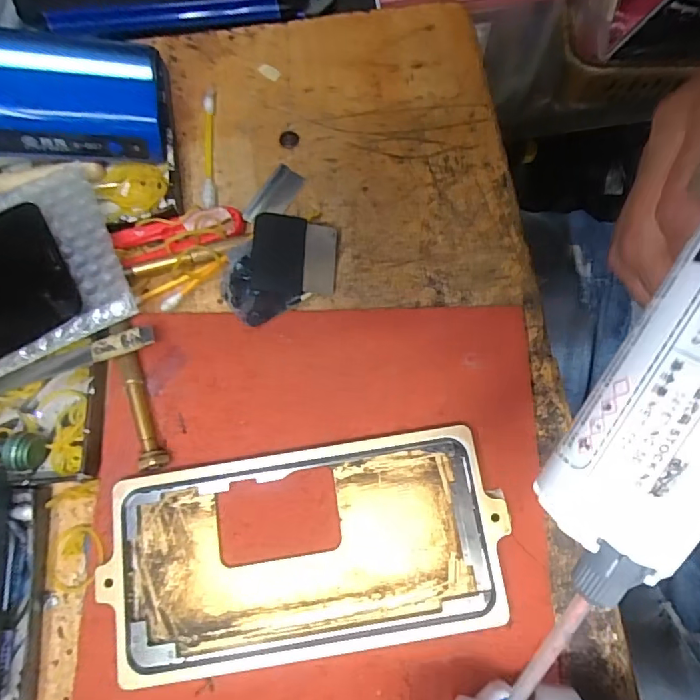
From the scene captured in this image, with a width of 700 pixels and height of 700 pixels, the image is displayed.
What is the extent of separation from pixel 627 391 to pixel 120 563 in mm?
208

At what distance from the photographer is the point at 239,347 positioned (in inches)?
9.85

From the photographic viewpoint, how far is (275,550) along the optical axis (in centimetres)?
22.3

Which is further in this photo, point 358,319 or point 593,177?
point 593,177

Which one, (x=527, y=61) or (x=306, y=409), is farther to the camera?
(x=527, y=61)

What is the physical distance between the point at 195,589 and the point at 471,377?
154 mm

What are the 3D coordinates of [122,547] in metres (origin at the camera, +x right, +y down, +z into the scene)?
(-0.098, 0.085, 0.221)

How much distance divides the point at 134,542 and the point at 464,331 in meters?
0.177

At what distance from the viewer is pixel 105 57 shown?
269 mm

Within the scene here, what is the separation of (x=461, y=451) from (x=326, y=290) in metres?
0.105

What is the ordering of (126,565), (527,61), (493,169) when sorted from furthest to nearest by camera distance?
(527,61)
(493,169)
(126,565)

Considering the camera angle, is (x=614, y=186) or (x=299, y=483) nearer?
(x=299, y=483)

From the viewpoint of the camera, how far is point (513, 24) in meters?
0.384

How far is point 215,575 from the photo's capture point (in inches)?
8.65

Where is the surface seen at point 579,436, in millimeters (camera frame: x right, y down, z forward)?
(63, 24, 136)

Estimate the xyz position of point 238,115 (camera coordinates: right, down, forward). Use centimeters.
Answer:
(-6.2, -13.1, 29.6)

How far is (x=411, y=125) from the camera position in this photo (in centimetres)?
28.8

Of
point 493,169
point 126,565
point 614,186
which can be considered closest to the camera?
point 126,565

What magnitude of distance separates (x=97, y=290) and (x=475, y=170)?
0.198m

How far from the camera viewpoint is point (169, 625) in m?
0.214

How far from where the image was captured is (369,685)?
205 mm

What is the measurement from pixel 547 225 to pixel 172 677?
1.262ft

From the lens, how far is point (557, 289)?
14.82 inches
